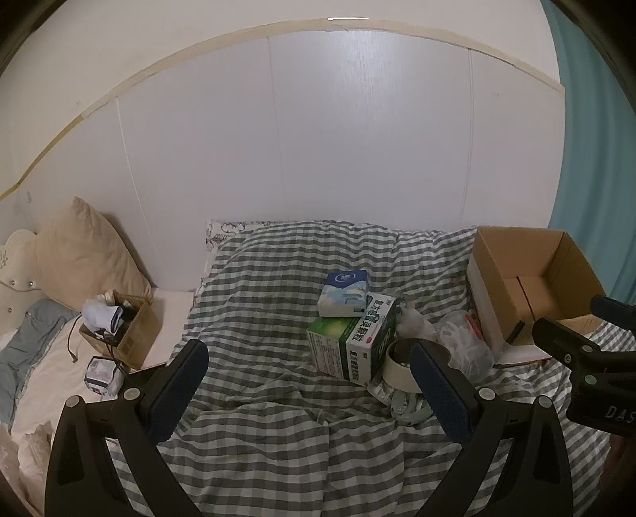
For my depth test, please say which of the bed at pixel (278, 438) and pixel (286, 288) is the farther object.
pixel (286, 288)

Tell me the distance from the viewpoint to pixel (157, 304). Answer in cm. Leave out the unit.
60

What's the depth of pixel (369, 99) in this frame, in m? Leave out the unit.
0.34

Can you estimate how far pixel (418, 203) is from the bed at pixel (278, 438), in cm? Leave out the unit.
46

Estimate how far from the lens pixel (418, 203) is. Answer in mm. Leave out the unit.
449

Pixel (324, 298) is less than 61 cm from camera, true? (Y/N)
Y

